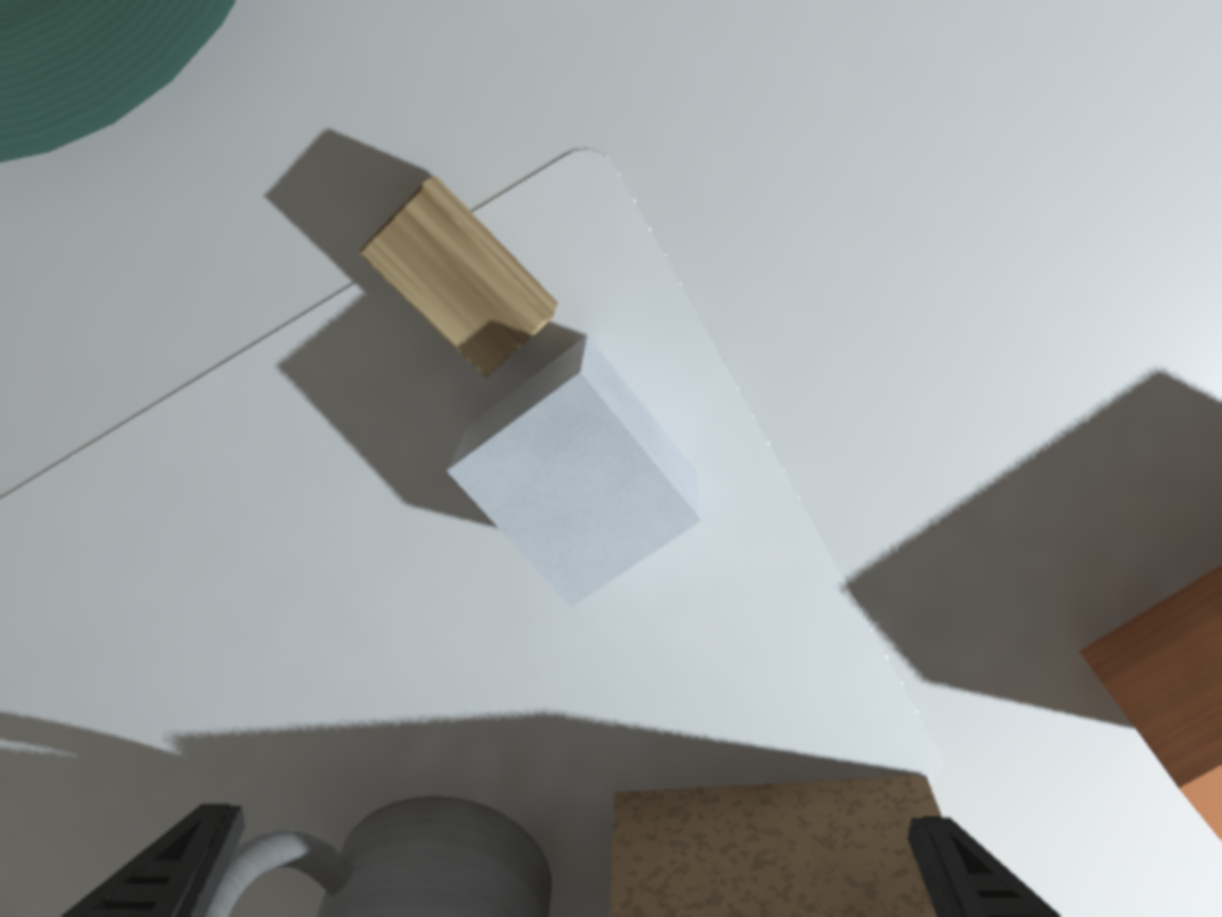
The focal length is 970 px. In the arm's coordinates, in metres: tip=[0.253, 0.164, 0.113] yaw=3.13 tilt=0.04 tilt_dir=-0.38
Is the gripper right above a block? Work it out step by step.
Block: at (459, 276)
Where the gripper would land: (604, 510)
Error right in the picture ≈ -0.036 m
Error up in the picture ≈ 0.051 m
Picture right, in the arm's axes = (cos(yaw), sin(yaw)) = (cos(3.13), sin(3.13)) = (-1.000, 0.012)
Picture up, in the arm's axes = (-sin(yaw), cos(yaw)) = (-0.012, -1.000)
Move = error right * picture right + error up * picture up = -0.036 * (-1.000, 0.012) + 0.051 * (-0.012, -1.000) = (0.035, -0.051) m
New position = tip + move = (0.253, 0.164) + (0.035, -0.051) = (0.288, 0.113) m
Length of the move = sqrt(0.035^2 + (-0.051)^2) = 0.062 m
Lined up (within 0.02 m)? 0.062 >= 0.02, so no
